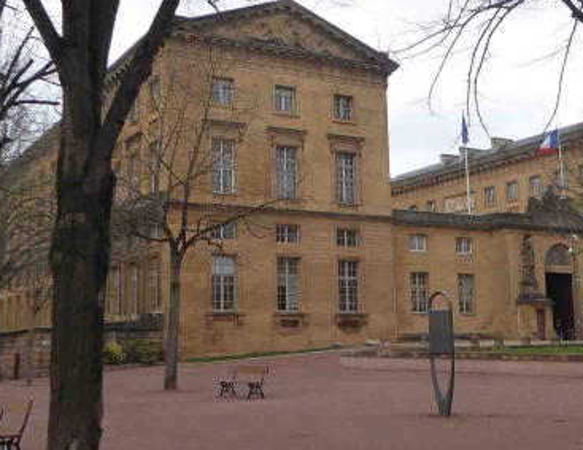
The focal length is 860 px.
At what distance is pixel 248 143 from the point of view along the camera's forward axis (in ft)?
142

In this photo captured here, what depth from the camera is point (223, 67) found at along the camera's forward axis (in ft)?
136

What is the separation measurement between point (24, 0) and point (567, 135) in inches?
2031

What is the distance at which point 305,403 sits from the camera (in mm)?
18634

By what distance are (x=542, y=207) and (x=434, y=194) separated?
20.2m

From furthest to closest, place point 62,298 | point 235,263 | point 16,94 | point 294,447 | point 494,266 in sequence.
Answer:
point 494,266
point 235,263
point 16,94
point 294,447
point 62,298

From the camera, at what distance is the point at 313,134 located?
4574 centimetres

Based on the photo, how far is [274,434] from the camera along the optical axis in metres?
13.0

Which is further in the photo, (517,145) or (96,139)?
(517,145)

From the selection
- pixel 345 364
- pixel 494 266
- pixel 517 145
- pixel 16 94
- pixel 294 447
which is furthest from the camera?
pixel 517 145

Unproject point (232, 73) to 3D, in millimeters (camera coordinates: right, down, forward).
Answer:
(-3006, -7708, 43264)

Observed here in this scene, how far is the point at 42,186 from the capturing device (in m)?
33.1

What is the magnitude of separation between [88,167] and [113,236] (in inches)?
775

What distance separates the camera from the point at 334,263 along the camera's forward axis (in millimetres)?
44949

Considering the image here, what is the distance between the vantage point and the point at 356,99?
1868 inches

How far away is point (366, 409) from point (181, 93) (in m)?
24.3

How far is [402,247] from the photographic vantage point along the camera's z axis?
47.7 meters

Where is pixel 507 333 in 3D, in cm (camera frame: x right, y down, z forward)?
(1191, 592, 4904)

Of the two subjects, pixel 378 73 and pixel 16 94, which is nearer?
pixel 16 94

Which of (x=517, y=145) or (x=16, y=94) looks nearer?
(x=16, y=94)

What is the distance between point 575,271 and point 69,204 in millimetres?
47995

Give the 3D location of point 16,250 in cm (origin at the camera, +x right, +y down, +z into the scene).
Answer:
(-1064, 99, 3273)

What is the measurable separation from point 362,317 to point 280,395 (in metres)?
24.0
